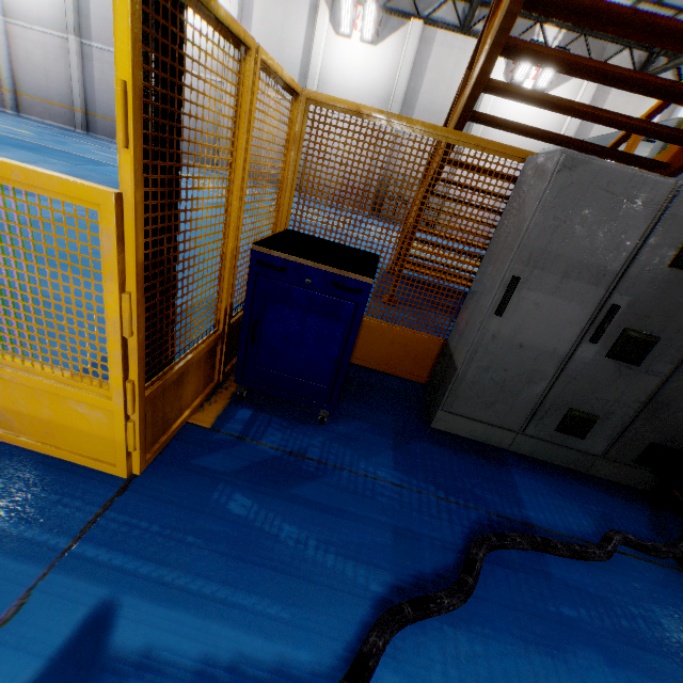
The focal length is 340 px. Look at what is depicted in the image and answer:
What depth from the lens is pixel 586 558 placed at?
7.00 feet

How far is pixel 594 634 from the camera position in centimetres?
178

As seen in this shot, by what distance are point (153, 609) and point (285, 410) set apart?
1.46 m

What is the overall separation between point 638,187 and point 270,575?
297 centimetres

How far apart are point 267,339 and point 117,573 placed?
1.47 m

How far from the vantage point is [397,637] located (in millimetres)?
1546

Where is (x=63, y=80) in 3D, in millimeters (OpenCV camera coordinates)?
(-14399, -13514, 17688)

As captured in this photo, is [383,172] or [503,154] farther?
[383,172]

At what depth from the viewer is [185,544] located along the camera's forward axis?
5.47 ft

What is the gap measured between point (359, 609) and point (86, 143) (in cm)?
2003

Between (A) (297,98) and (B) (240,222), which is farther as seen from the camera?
(A) (297,98)

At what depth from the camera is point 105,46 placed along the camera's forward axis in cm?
1678

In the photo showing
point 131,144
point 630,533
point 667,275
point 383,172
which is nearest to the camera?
point 131,144

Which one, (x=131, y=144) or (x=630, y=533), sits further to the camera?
(x=630, y=533)

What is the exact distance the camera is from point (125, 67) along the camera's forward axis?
1103mm

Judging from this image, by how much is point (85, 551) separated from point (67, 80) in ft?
82.8

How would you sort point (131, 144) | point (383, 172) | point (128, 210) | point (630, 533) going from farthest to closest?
1. point (383, 172)
2. point (630, 533)
3. point (128, 210)
4. point (131, 144)

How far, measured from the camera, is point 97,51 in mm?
16922

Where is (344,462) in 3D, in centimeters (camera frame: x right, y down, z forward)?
(2, 85, 239)

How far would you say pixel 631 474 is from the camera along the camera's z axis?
9.52 feet

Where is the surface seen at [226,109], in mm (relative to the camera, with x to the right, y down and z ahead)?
(-5695, -11523, 16953)

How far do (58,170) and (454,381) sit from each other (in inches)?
430

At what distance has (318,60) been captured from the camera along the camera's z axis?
1561cm
